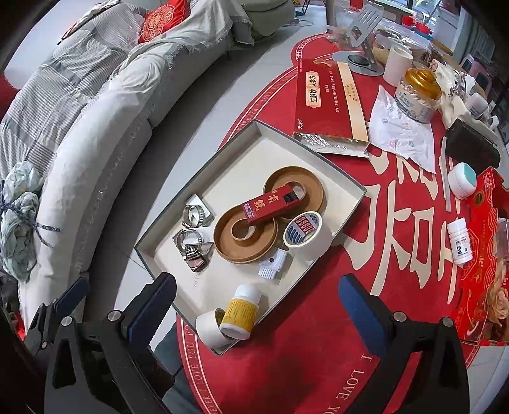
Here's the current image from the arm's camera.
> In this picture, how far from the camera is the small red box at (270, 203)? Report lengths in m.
About 0.240 m
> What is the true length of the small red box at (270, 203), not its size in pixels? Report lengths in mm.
About 68 mm
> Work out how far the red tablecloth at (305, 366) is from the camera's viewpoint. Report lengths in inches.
About 8.0 in
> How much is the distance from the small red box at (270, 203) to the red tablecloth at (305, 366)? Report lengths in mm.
About 225 mm
